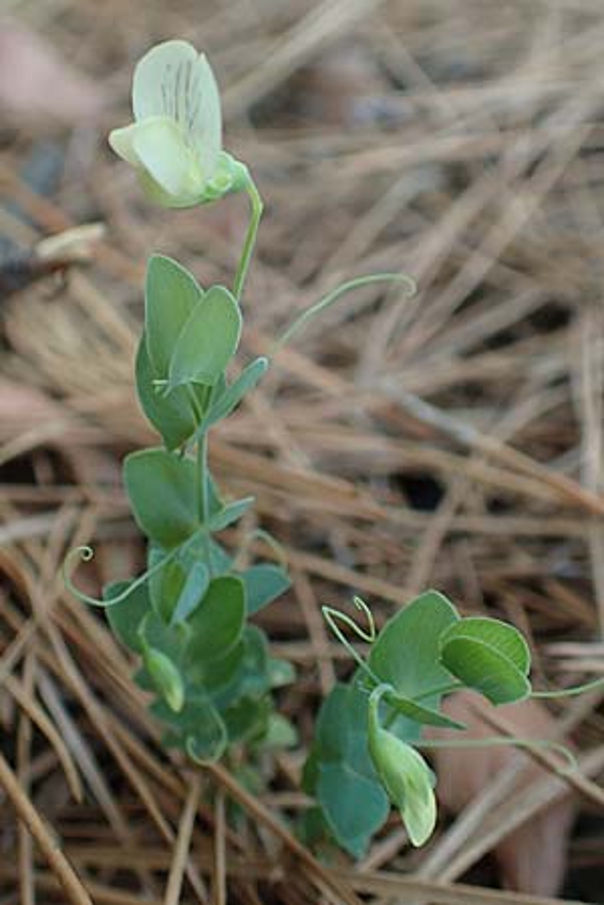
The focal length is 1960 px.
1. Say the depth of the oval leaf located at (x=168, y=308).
24.2 cm or so.
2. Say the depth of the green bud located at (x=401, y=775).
22.9 cm or so.
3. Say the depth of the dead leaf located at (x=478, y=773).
30.5 cm or so.
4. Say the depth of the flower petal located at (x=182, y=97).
23.8 cm or so.
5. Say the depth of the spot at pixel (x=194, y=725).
27.3 cm or so.
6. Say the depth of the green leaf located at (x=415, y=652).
24.6 cm or so.
